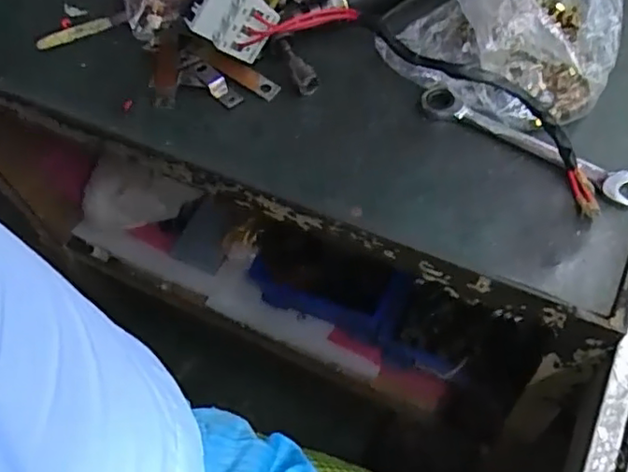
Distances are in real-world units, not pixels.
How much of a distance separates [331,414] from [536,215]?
59.3cm

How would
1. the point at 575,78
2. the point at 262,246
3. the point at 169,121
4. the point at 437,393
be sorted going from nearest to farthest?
the point at 575,78
the point at 169,121
the point at 437,393
the point at 262,246

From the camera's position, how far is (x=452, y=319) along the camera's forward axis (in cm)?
84.5

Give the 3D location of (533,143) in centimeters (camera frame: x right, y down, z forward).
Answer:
(18.9, -8.0, 52.3)

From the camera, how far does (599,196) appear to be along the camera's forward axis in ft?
1.586

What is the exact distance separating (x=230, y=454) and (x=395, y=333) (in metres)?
0.566

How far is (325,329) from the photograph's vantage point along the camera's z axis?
2.926 ft

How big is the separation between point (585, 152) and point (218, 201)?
0.591 meters

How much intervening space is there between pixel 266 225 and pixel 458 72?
491 millimetres

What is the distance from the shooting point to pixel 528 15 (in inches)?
20.43

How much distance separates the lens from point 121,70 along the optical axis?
644 mm

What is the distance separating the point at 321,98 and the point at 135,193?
0.455 metres

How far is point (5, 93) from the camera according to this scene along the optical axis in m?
0.621

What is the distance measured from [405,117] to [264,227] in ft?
1.286

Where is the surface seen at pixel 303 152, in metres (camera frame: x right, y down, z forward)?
(-0.010, -0.075, 0.551)

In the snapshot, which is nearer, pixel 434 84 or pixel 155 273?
pixel 434 84

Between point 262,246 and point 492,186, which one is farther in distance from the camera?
point 262,246

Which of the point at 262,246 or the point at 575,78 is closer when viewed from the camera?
the point at 575,78

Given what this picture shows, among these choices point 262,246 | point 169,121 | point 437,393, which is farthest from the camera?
point 262,246

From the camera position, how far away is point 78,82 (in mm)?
647

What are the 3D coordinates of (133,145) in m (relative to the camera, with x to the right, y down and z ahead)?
(-0.167, -0.084, 0.571)

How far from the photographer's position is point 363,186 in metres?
0.530

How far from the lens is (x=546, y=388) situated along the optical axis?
539mm
